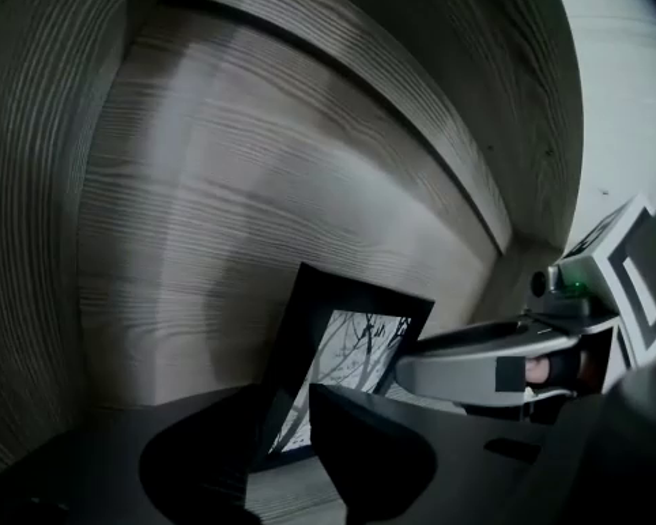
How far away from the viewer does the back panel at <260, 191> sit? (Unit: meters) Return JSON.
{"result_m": 0.114}

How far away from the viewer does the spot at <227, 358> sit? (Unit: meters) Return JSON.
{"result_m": 0.129}

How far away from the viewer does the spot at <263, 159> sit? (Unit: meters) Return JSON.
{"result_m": 0.110}

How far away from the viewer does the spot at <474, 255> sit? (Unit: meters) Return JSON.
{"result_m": 0.310}

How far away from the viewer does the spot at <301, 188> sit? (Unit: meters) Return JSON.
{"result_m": 0.128}

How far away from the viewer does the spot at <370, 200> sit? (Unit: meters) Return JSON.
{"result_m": 0.162}

